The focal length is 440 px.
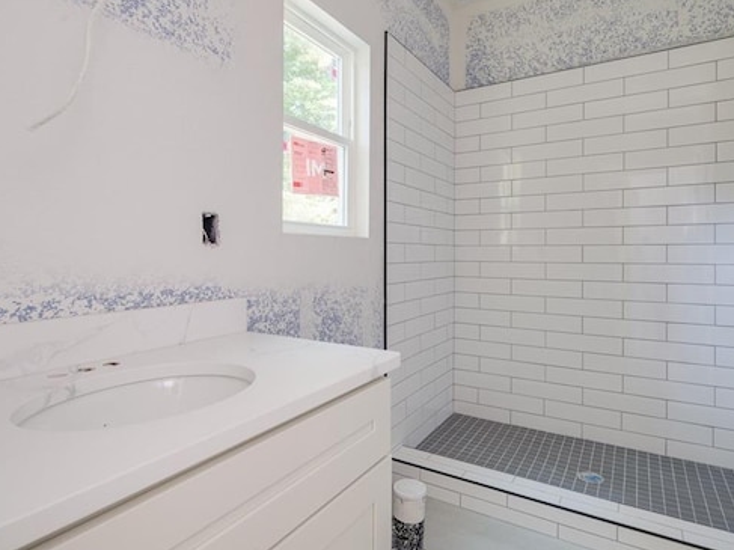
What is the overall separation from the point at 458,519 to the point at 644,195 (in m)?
1.84

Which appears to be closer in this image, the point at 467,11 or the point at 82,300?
the point at 82,300

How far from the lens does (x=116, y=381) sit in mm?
934

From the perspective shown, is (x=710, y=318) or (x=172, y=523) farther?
(x=710, y=318)

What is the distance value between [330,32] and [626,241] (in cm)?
183

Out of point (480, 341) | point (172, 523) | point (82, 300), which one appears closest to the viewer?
point (172, 523)

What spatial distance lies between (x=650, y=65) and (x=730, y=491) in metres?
2.06

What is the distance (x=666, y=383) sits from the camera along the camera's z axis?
7.45ft

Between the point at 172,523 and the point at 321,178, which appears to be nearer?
the point at 172,523

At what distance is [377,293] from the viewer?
209cm

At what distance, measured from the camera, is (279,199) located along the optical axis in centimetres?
154

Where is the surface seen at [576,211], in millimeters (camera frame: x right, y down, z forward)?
(1173, -356, 2457)

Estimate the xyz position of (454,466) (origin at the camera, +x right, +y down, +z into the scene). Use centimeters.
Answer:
(40, 87, 202)

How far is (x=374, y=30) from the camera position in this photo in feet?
6.69

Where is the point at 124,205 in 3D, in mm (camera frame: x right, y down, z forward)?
(-602, -173, 1089)

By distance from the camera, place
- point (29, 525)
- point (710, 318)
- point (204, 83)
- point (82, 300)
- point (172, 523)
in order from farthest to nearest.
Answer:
point (710, 318) → point (204, 83) → point (82, 300) → point (172, 523) → point (29, 525)

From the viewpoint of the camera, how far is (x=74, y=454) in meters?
0.55

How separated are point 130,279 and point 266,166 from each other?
1.94 ft

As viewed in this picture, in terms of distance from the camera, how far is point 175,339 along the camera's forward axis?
1187 millimetres

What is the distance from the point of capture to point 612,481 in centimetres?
201

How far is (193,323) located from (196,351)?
136 millimetres

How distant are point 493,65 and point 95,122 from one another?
238 cm

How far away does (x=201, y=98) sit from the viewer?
1.27 m
